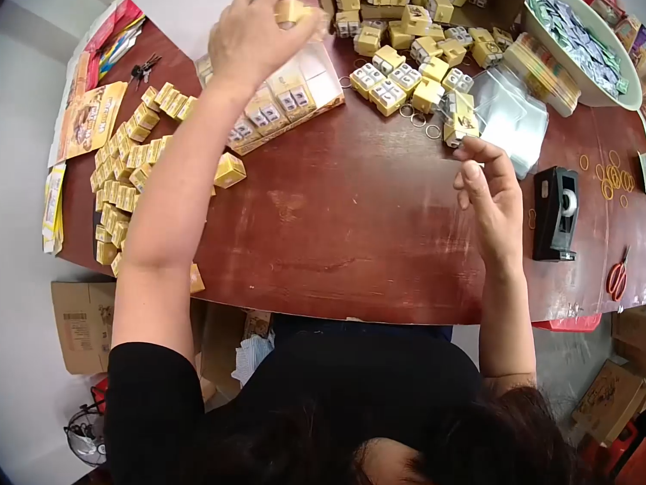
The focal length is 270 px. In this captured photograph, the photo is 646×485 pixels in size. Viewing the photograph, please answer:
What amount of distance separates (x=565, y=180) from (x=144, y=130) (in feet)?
2.670

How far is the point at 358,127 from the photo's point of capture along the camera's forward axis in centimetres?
39.6

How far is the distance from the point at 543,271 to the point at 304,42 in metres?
0.496

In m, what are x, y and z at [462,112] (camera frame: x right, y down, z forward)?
(0.209, -0.196, 0.321)

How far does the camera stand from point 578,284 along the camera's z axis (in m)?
0.318

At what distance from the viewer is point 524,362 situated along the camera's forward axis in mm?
259

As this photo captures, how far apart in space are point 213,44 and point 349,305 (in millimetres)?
395

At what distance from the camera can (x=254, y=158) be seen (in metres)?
0.428

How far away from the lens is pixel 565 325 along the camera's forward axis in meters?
0.476

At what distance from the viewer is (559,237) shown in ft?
0.940

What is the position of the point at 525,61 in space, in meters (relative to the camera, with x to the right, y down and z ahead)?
(0.335, -0.303, 0.261)

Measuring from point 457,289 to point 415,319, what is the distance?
0.266 feet

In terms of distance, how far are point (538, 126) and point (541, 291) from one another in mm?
285

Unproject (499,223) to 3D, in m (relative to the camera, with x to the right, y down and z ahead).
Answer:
(0.171, -0.017, 0.215)

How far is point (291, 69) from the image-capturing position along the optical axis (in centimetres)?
32.4

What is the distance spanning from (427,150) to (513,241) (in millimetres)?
215

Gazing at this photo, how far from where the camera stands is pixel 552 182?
0.284m

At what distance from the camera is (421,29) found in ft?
1.018
